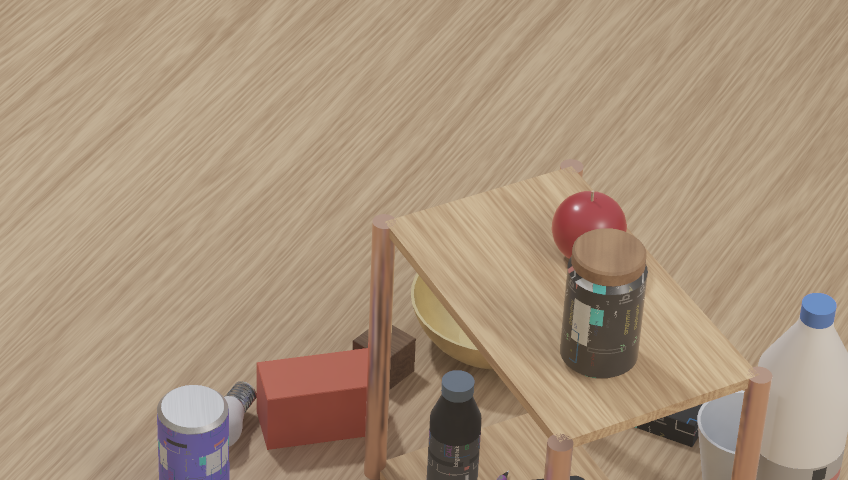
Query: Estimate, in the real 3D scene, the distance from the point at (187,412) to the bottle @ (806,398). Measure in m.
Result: About 0.57 m.
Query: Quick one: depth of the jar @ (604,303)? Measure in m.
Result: About 2.22 m.
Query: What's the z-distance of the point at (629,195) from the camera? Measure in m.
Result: About 2.98 m.
